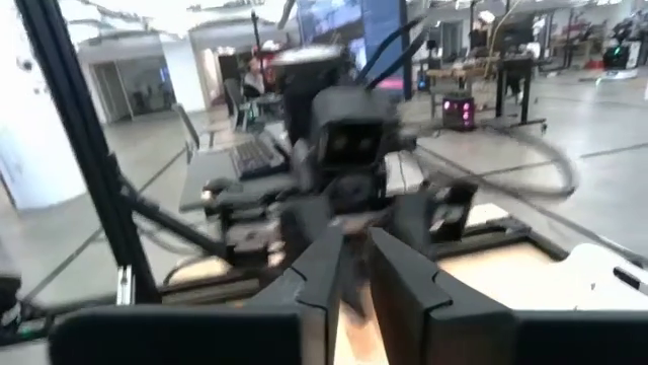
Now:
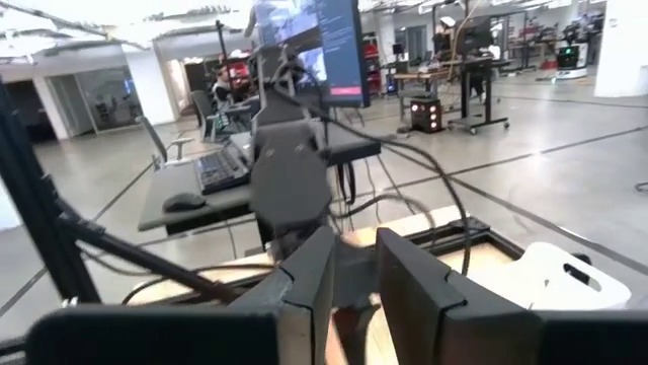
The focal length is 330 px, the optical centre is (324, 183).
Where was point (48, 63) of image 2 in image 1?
[92, 51]
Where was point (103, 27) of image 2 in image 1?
[143, 18]
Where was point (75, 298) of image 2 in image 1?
[129, 266]
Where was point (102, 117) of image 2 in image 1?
[138, 104]
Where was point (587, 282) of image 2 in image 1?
[637, 286]
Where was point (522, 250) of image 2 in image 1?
[566, 252]
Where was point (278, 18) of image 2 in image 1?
[320, 10]
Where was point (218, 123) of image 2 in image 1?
[249, 113]
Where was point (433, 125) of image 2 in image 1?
[466, 123]
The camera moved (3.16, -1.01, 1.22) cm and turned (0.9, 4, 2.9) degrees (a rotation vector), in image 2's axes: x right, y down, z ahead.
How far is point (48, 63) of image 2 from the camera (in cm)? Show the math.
In image 1: (92, 51)
Lens distortion: small
Corrected for the turn = (92, 51) rotated by (-0.9, -4, -2.9) degrees = (51, 63)
Shift in x = 51 - 48 = 3 px, too small to triangulate
Depth ≈ 474.6 cm
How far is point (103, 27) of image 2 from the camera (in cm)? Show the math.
In image 1: (143, 18)
Lens distortion: small
Corrected for the turn = (143, 18) rotated by (-0.9, -4, -2.9) degrees = (105, 28)
Shift in x = 105 - 103 = 2 px, too small to triangulate
Depth ≈ 468.9 cm
